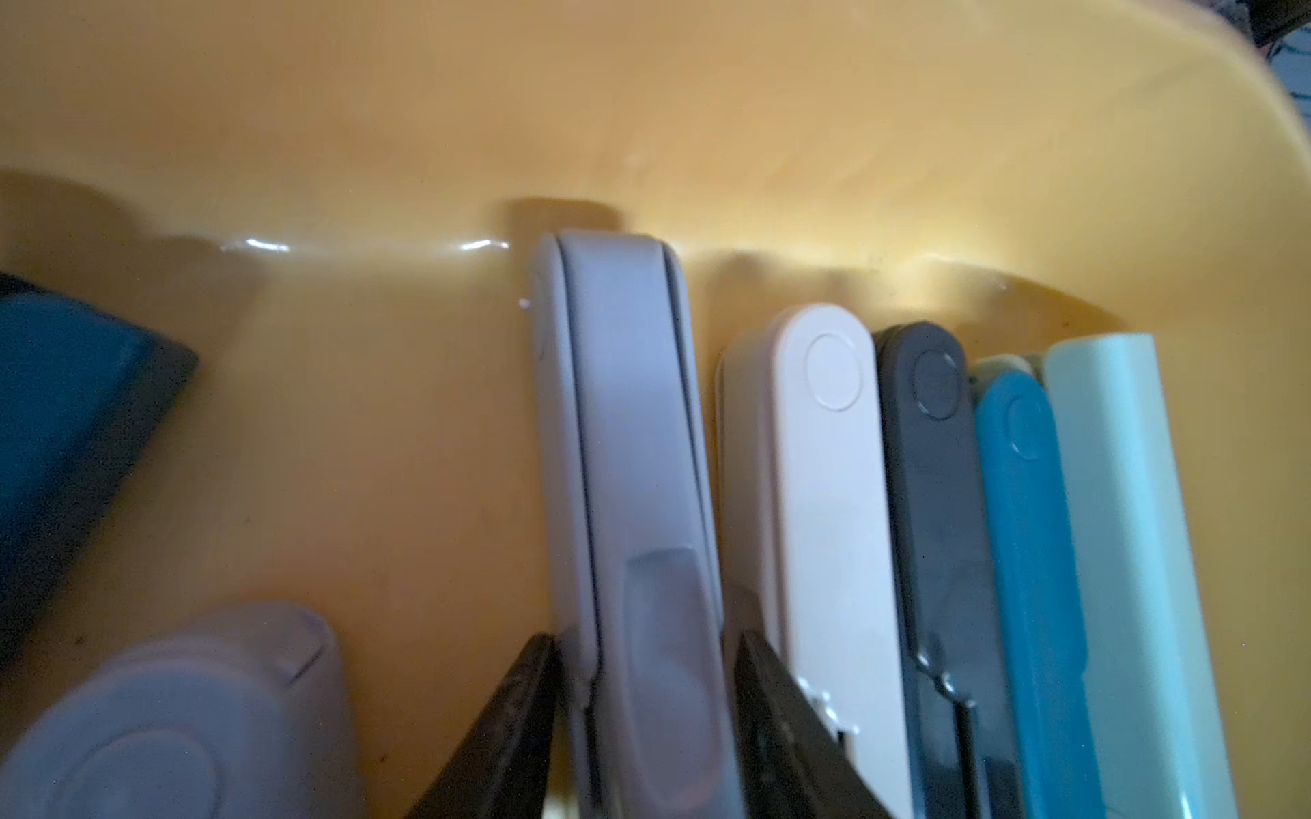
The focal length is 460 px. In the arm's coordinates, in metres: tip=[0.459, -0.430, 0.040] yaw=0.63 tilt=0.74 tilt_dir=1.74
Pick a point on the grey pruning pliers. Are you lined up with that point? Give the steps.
Grey pruning pliers: at (623, 425)
Going straight down, the gripper lands at: (644, 656)
Offset right in the picture ≈ -0.013 m
Offset up in the picture ≈ 0.042 m
Picture right, in the arm's axes = (cos(yaw), sin(yaw)) = (cos(0.63), sin(0.63)) = (0.808, 0.589)
Picture up, in the arm's axes = (-sin(yaw), cos(yaw)) = (-0.589, 0.808)
Move = offset right * picture right + offset up * picture up = -0.013 * (0.808, 0.589) + 0.042 * (-0.589, 0.808) = (-0.035, 0.026) m
Goal = tip + move = (0.459, -0.430) + (-0.035, 0.026) = (0.424, -0.404) m
Length of the move = sqrt((-0.035)^2 + 0.026^2) = 0.044 m
Lined up (within 0.02 m)? 0.044 >= 0.02, so no
